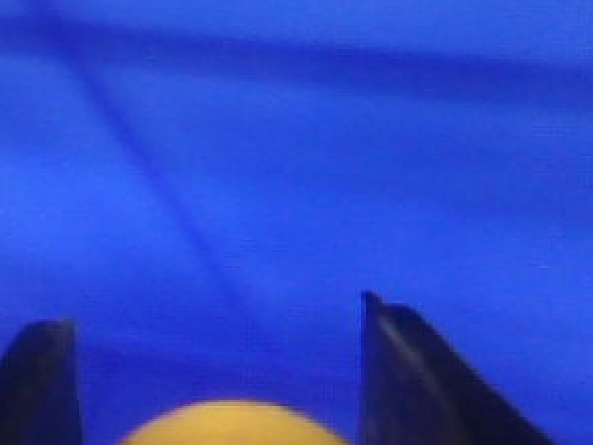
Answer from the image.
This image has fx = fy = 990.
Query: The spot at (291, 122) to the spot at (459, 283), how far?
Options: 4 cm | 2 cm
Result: 4 cm
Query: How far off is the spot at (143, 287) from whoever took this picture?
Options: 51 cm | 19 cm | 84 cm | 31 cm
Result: 19 cm
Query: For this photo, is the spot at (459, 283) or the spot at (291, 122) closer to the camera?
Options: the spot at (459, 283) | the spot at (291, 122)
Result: the spot at (291, 122)
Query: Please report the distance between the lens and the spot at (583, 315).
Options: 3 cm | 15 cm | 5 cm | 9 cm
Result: 15 cm
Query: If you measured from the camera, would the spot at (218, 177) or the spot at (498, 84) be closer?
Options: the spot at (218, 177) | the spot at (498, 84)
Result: the spot at (498, 84)
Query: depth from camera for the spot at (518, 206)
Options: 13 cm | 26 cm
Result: 13 cm
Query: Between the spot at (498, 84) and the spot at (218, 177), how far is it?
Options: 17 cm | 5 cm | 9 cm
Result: 5 cm
